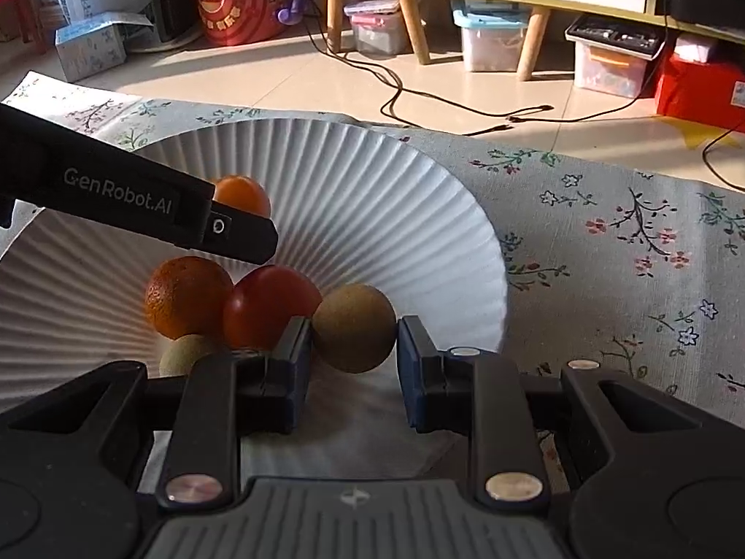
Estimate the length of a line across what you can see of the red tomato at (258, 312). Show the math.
True size ≈ 3.5 cm
Opposite edges: (227, 339), (302, 275)
Apparent size = √((302 − 227)² + (339 − 275)²) = 99 px
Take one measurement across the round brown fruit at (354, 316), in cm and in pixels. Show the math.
True size ≈ 2.4 cm
Opposite edges: (354, 283), (354, 374)
Apparent size = 374 − 283 = 91 px
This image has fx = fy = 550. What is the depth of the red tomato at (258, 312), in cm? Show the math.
Distance = focal length × true size / apparent size = 550 × 3.5 / 99 = 19.4 cm
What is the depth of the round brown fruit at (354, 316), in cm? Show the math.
Distance = focal length × true size / apparent size = 550 × 2.4 / 91 = 14.5 cm
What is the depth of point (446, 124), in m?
0.96
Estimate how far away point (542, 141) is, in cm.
89.2
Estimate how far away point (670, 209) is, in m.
0.24
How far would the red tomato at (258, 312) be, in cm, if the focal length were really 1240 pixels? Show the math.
Distance = focal length × true size / apparent size = 1240 × 3.5 / 99 = 43.8 cm
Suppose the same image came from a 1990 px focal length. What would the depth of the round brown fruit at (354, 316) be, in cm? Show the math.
Distance = focal length × true size / apparent size = 1990 × 2.4 / 91 = 52.5 cm
